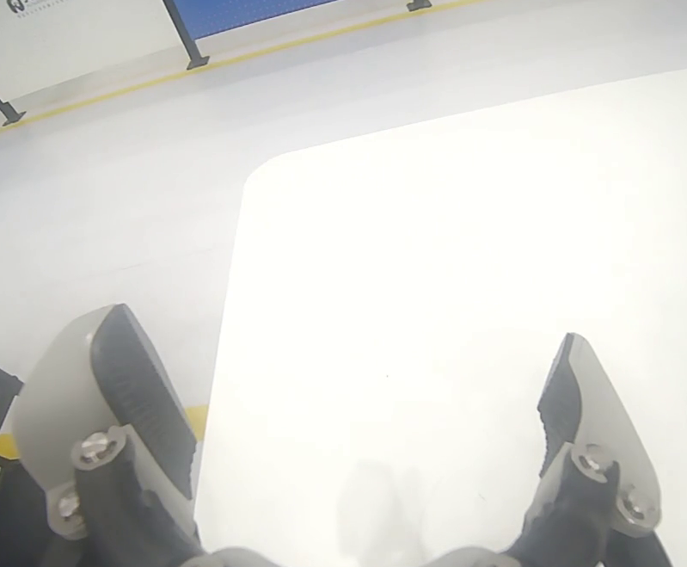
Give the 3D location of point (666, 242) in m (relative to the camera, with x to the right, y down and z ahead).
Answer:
(0.237, -0.031, 0.287)

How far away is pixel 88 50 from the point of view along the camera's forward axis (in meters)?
2.824

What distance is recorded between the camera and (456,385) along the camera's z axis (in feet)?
0.837

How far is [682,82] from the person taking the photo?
40.2 centimetres

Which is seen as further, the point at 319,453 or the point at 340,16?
the point at 340,16

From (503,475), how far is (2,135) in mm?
3905

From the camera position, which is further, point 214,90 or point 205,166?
point 214,90

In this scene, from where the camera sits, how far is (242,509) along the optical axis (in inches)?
9.27

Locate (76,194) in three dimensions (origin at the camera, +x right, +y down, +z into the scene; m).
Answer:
(-1.335, -0.441, 2.105)

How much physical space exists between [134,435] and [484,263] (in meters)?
0.278

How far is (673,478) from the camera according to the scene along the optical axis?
191 millimetres

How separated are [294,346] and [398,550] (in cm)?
15.3

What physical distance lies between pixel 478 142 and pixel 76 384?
41.3 cm

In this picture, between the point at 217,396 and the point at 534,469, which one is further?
the point at 217,396

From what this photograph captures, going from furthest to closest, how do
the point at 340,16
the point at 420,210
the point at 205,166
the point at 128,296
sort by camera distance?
the point at 340,16 → the point at 205,166 → the point at 128,296 → the point at 420,210

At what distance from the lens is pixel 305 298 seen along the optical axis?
13.08 inches

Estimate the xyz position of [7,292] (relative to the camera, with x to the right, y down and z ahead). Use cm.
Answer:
(-140.4, 3.4, 172.0)

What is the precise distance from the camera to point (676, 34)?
1.782 meters

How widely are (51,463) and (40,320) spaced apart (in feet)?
6.021

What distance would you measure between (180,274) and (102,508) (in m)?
1.563

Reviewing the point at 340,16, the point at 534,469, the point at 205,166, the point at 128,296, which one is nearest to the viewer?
the point at 534,469

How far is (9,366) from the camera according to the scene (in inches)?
56.68

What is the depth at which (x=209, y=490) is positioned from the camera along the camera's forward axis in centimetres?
24.7
